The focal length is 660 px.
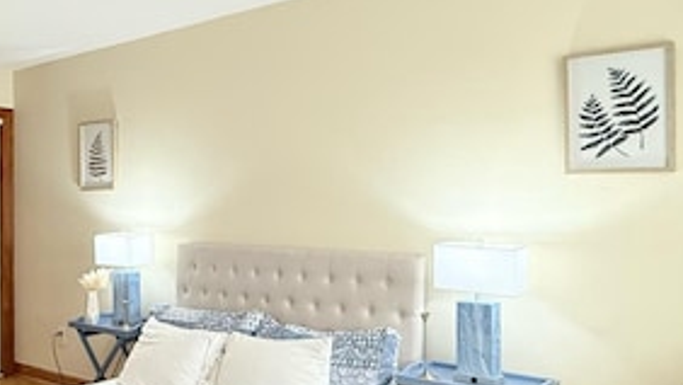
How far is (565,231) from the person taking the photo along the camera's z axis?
9.45 ft

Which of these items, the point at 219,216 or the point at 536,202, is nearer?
the point at 536,202

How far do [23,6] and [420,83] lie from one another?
222 centimetres

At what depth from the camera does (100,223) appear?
4.55 metres

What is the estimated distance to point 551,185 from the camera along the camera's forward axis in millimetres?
2909

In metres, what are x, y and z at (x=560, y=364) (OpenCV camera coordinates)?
(0.91, 0.73, 2.89)

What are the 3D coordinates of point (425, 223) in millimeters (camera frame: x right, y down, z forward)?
(381, 151, 3204)

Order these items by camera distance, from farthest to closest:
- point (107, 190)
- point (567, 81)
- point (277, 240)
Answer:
point (107, 190), point (277, 240), point (567, 81)

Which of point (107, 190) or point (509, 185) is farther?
point (107, 190)

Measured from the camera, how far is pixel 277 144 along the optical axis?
3687mm

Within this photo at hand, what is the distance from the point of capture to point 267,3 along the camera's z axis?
3.70m

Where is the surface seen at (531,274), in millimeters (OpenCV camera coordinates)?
(805, 358, 2956)

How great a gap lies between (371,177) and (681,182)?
1.34 meters

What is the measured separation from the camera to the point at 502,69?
301cm

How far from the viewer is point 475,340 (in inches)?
109

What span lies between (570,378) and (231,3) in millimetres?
2570

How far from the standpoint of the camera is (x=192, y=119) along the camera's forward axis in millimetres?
4051

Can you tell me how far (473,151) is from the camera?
3.08 meters

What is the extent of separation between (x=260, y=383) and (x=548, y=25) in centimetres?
198

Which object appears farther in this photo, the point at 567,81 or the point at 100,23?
the point at 100,23

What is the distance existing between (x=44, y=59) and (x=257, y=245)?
2445mm

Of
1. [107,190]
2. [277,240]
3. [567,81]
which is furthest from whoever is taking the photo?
[107,190]

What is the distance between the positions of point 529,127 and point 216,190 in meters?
1.88
